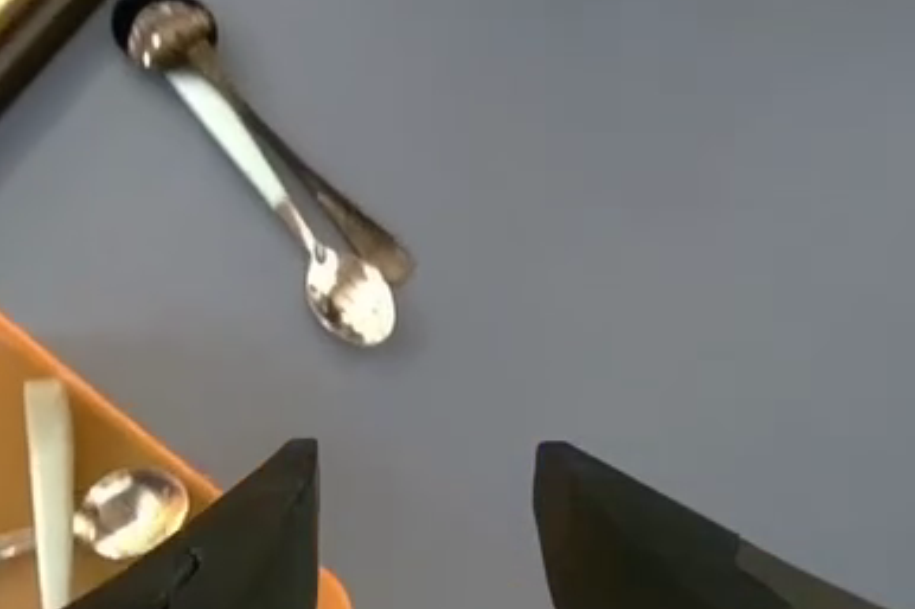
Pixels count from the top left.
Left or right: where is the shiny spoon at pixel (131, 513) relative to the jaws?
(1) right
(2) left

(2)

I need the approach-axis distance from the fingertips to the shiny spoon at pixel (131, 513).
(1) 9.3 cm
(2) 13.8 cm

(2)

